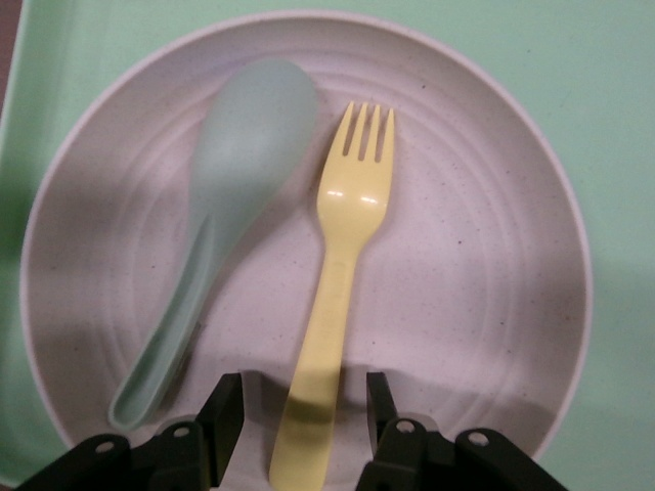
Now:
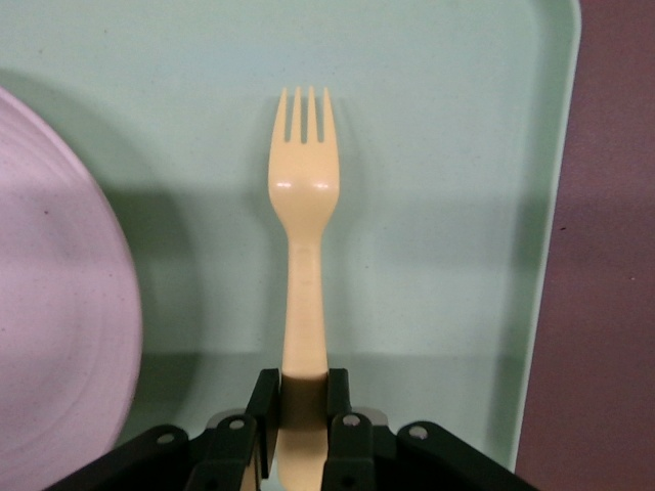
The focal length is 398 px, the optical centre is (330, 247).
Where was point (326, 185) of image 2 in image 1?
moved
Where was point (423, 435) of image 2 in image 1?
on the gripper
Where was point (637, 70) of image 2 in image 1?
out of view
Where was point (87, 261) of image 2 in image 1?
[469, 267]
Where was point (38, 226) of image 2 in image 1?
[429, 224]
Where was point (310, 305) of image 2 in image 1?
moved
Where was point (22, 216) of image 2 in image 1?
[416, 211]
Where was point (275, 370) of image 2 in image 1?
on the gripper
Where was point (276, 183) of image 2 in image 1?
moved
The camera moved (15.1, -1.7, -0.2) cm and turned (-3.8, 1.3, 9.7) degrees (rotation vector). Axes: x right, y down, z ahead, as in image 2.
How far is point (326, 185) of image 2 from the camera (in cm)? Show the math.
Match in image 1: it moved, so can't triangulate
Estimated depth: about 14.6 cm
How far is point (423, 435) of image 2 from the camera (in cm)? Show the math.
Match in image 1: it moves with the camera, so can't triangulate
Estimated depth: about 10.8 cm
